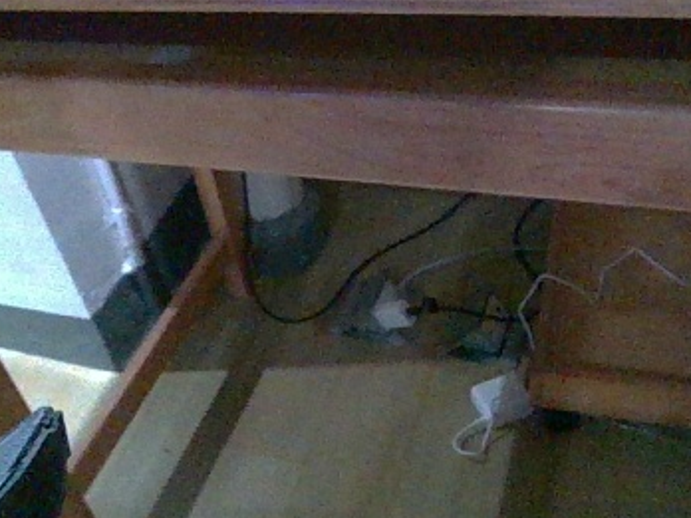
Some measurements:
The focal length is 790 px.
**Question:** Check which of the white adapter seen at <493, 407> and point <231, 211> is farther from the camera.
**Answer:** point <231, 211>

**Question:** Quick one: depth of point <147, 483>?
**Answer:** 39.7 inches

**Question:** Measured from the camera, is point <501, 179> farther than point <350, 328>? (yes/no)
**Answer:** no

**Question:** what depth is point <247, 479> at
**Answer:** 39.2 inches

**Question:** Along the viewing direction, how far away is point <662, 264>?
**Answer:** 42.3 inches

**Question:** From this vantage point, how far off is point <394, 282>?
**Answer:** 48.6 inches

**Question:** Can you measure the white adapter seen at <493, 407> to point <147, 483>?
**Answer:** 17.8 inches

